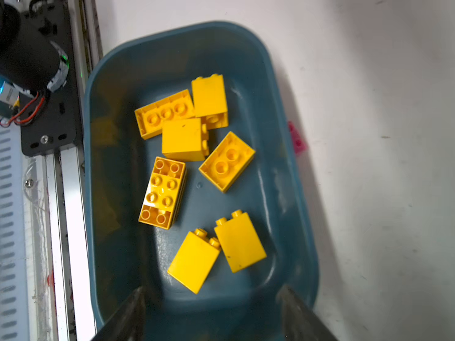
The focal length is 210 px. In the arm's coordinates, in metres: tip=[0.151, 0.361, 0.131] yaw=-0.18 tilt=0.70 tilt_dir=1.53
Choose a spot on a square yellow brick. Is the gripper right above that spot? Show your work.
Square yellow brick: pixel (210, 100)
Going straight down, the gripper lands at: (225, 262)
Offset right in the picture ~ -0.010 m
Offset up in the picture ~ 0.147 m
Picture right, in the arm's axes = (cos(yaw), sin(yaw)) = (cos(-0.18), sin(-0.18)) = (0.984, -0.179)
Picture up, in the arm's axes = (-sin(yaw), cos(yaw)) = (0.179, 0.984)
Move = offset right * picture right + offset up * picture up = -0.010 * (0.984, -0.179) + 0.147 * (0.179, 0.984) = (0.016, 0.146) m
New position = tip + move = (0.151, 0.361) + (0.016, 0.146) = (0.167, 0.507) m
Length of the move = sqrt(0.016**2 + 0.146**2) = 0.147 m
Lined up (within 0.02 m)? 0.147 >= 0.02, so no
